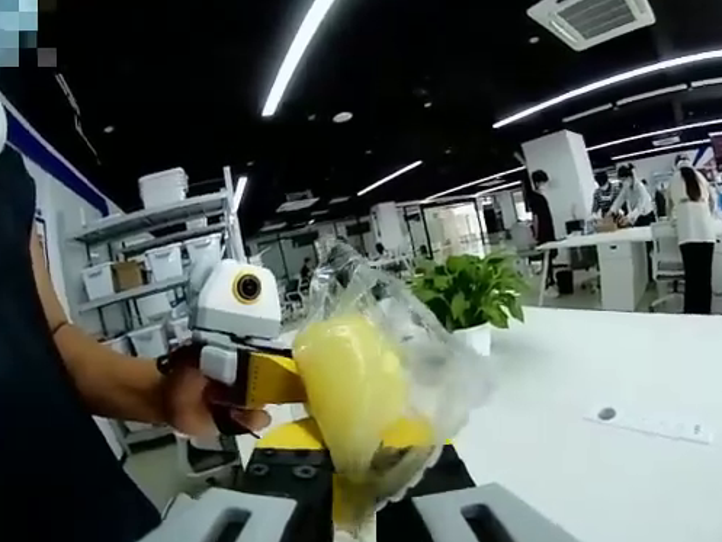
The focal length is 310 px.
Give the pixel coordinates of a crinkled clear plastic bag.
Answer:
(361, 382)

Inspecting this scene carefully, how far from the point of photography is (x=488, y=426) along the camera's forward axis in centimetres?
51.6

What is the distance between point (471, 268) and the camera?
29.70 inches

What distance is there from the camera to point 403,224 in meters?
5.523

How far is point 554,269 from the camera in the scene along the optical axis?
11.760 ft

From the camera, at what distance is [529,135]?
4.523 meters

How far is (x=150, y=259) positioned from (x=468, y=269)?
7.101ft

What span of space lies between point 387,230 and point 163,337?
423.3cm

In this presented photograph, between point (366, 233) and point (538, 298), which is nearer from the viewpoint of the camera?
point (538, 298)

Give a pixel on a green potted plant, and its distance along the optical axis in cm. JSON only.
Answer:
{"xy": [469, 295], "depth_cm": 74.8}

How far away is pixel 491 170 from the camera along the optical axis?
5.300 metres

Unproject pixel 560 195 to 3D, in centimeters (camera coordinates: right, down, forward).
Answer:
(336.5, -130.8, 428.5)

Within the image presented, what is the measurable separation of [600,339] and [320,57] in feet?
9.151

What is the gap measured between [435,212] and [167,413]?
5510mm

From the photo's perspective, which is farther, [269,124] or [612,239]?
[269,124]

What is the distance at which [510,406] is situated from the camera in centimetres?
56.0

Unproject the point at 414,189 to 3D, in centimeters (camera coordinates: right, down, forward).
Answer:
(102.8, -156.0, 566.4)

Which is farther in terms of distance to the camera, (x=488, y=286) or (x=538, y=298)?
(x=538, y=298)

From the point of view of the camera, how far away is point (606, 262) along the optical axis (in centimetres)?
227.2
